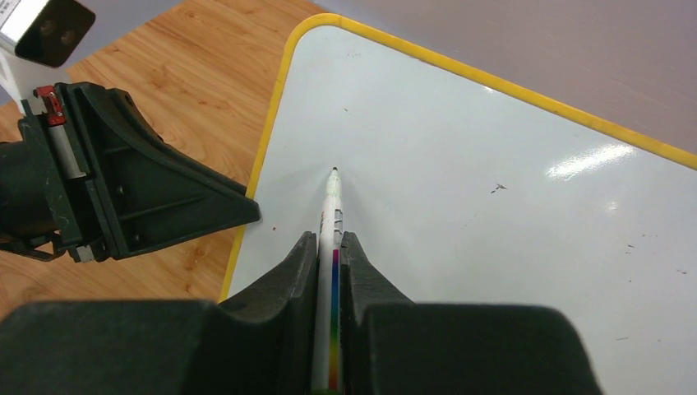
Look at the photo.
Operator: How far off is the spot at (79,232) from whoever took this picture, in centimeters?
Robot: 18.4 centimeters
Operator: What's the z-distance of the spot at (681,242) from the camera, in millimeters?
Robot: 170 millimeters
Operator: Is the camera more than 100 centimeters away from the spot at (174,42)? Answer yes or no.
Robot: no
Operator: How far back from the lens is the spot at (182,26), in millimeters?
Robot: 525 millimeters
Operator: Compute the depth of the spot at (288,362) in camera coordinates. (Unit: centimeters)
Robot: 6.7 centimeters
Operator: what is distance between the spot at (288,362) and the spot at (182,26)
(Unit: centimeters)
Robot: 58.7 centimeters
